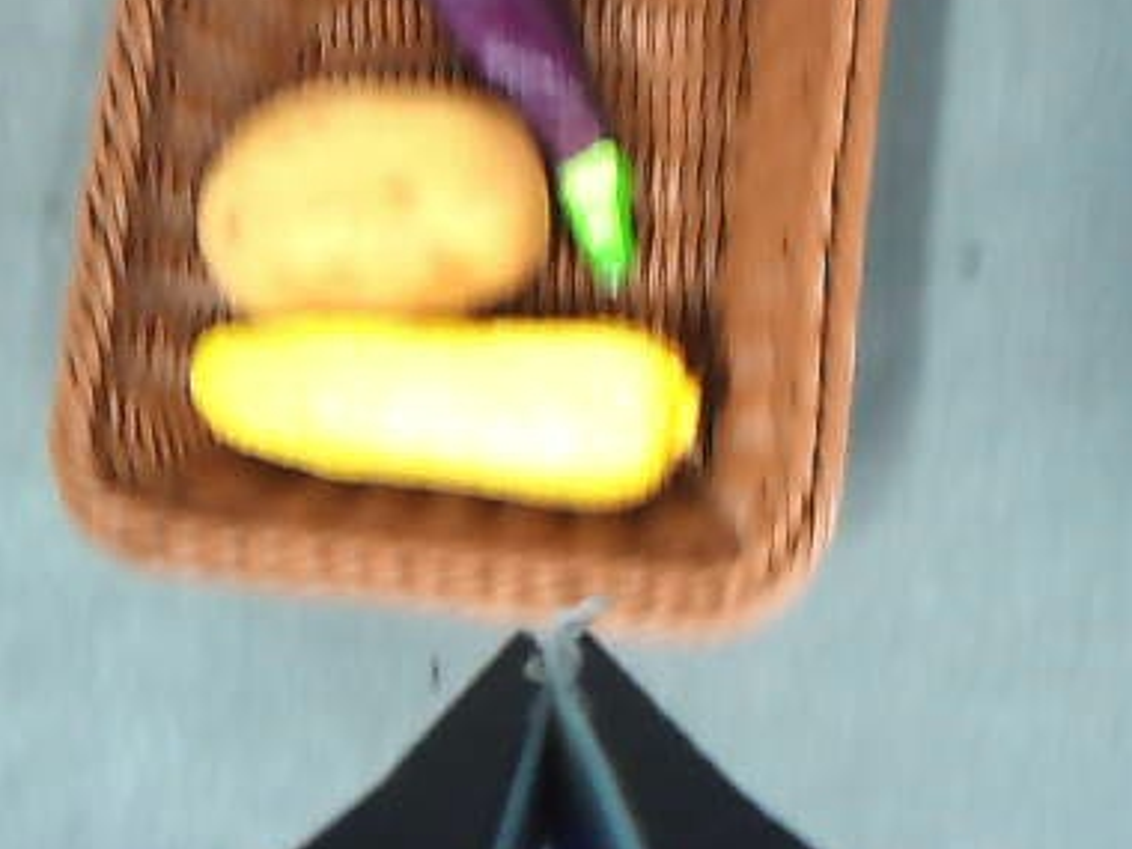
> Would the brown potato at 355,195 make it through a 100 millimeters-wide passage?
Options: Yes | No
Yes
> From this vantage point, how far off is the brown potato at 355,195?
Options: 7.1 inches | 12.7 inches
12.7 inches
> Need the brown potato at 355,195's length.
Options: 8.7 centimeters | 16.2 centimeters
8.7 centimeters
